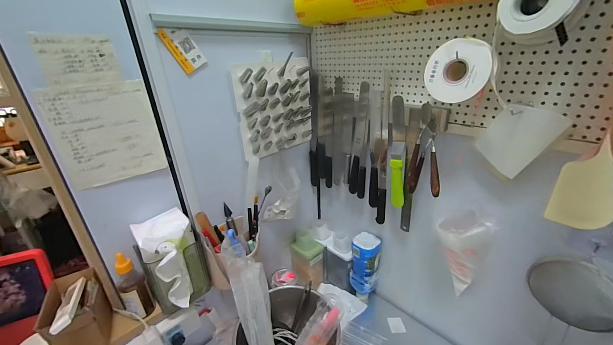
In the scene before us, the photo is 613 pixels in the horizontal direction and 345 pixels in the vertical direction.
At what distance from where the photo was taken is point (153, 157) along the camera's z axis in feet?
1.902

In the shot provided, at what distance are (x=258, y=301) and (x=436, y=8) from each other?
0.717 meters

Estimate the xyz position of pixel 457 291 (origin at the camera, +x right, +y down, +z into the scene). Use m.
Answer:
(0.391, 0.310, 0.670)

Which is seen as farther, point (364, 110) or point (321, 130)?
point (321, 130)

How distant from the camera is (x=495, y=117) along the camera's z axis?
482 mm

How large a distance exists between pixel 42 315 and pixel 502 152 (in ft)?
3.087

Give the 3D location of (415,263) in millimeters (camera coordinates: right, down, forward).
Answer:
(315, 263, 748)

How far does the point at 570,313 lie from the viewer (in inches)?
18.31

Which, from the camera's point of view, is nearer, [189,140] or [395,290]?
[189,140]

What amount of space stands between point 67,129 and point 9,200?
6.837 feet

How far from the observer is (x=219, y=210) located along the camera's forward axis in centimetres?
67.2

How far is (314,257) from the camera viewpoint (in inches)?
34.88

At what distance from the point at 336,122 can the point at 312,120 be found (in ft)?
0.274

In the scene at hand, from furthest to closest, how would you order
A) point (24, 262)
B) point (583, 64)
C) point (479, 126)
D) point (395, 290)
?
point (395, 290) → point (24, 262) → point (479, 126) → point (583, 64)

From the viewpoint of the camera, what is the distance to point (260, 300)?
58.9cm

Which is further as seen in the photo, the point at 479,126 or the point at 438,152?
the point at 438,152

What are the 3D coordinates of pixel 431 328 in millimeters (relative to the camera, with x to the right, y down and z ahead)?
(376, 471, 781)

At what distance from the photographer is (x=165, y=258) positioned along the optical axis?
548 millimetres

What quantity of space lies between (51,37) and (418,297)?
1.036 m

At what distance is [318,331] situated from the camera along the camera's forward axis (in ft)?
1.842

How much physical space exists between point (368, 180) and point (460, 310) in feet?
1.385

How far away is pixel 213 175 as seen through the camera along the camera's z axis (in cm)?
65.0

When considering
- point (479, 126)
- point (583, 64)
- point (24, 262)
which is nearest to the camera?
point (583, 64)
